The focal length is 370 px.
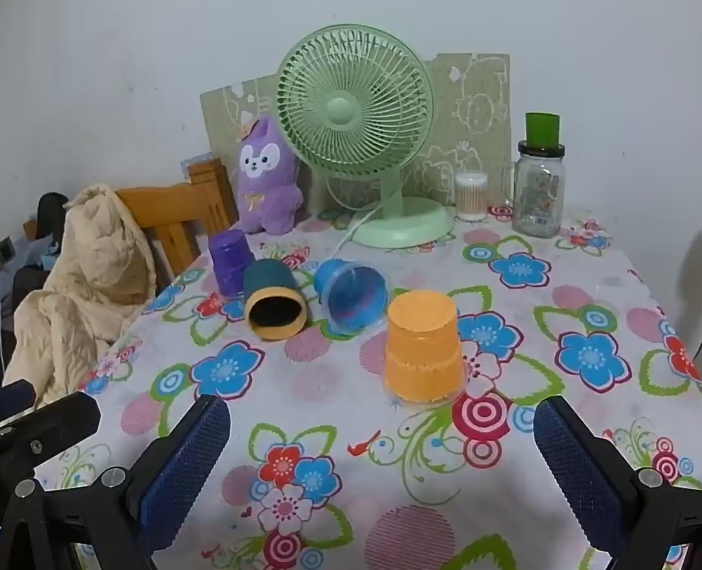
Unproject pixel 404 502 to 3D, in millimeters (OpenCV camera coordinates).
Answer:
(35, 150, 220)

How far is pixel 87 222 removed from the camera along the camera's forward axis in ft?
2.19

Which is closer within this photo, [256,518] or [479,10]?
[256,518]

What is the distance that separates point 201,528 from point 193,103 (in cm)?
75.0

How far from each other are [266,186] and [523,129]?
1.526ft

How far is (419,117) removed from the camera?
0.41 meters

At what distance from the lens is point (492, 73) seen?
0.51 metres

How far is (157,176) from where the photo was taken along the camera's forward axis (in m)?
0.77

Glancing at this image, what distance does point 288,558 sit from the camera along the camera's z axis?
0.634ft

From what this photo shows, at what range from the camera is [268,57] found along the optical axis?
0.58 meters

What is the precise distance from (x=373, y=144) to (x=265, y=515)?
1.353ft

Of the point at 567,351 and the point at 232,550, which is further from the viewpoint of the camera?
the point at 567,351

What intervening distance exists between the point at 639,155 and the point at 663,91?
5.85 inches

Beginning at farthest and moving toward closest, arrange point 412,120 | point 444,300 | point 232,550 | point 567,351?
point 412,120 → point 567,351 → point 444,300 → point 232,550

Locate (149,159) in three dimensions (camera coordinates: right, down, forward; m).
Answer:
(-0.489, -0.301, 0.748)

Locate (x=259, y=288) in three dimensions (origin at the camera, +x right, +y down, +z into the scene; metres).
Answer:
(-0.098, 0.004, 0.383)

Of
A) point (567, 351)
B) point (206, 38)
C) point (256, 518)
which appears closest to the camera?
point (256, 518)

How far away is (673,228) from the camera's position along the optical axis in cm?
54.3

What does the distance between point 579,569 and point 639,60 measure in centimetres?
74.4

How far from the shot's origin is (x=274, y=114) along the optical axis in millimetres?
469

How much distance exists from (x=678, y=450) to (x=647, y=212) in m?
0.57

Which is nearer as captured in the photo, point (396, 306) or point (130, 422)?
point (396, 306)

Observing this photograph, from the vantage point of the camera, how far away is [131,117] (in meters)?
0.69
